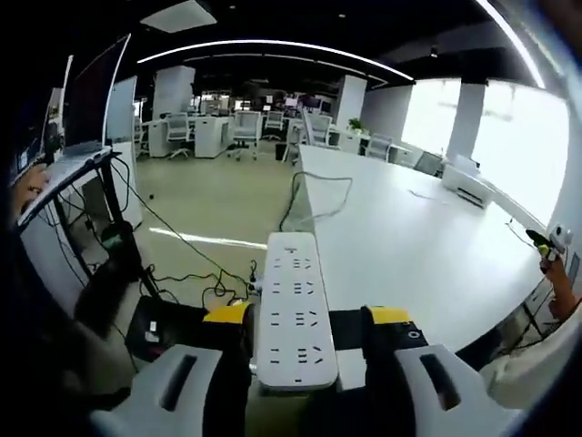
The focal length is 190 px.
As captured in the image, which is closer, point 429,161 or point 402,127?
point 429,161

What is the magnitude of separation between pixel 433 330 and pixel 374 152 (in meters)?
3.430

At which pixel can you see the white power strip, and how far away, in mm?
(294, 313), 182 mm

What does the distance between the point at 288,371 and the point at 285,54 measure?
563.5cm

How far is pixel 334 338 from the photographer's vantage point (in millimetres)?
172

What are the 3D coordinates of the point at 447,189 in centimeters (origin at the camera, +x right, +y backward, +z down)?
(96.5, -100.9, -18.9)

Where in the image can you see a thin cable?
(329, 177)

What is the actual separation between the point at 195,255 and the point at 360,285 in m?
1.243

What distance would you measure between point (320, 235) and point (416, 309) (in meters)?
0.204

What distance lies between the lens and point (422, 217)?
502 mm

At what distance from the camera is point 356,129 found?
343.2cm

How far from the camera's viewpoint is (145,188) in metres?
1.786

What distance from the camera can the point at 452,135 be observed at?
242.1 centimetres

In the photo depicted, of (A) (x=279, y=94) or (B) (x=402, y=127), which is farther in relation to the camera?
(A) (x=279, y=94)

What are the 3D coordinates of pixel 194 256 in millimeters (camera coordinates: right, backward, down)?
(-756, -1144, 263)

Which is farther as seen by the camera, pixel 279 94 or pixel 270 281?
pixel 279 94

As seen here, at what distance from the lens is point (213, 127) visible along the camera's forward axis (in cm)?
274.4

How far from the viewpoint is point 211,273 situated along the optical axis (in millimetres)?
1066

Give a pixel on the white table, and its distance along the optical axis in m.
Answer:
(427,246), 0.361 m

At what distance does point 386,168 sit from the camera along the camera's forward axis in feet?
3.394
